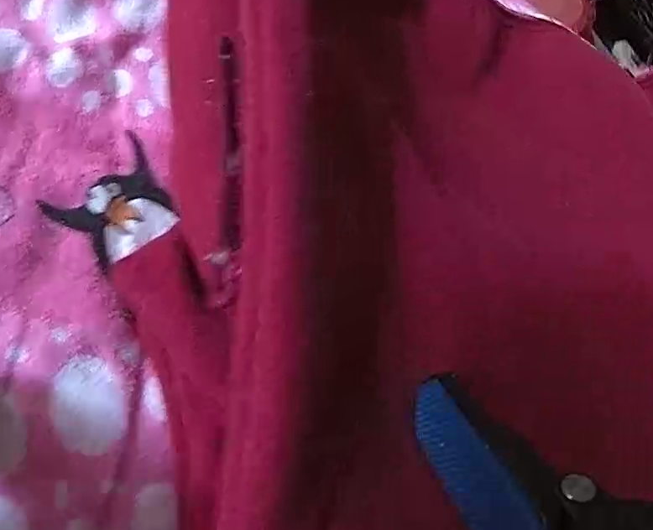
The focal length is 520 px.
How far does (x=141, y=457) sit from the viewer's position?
11.2cm

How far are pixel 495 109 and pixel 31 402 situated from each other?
20.4 cm

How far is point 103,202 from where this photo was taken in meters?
0.135

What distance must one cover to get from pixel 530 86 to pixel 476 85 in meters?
0.038

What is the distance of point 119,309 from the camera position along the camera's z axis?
126mm

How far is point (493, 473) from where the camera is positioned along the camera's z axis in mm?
85

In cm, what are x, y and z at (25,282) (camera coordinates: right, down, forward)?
(-7.4, 0.5, 11.3)

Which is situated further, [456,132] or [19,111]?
[456,132]

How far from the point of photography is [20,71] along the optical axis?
0.131 meters

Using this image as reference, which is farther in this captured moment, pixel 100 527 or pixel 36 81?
pixel 36 81

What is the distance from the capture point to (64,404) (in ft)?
0.351

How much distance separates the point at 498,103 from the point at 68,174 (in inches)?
7.02

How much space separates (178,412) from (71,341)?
0.104 ft

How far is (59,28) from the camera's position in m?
0.141

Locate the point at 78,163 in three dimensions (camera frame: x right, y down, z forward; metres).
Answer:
(-0.071, -0.029, 0.135)

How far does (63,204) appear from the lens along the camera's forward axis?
127mm

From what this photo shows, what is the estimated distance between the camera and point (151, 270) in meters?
0.124

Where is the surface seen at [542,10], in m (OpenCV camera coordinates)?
(0.379, -0.394, 0.723)

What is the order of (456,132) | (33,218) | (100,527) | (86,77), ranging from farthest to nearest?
(456,132), (86,77), (33,218), (100,527)

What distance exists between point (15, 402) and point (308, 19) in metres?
0.113

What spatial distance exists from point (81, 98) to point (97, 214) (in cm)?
4.1

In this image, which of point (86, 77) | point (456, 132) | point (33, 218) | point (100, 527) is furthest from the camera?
point (456, 132)

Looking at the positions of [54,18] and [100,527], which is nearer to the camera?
[100,527]
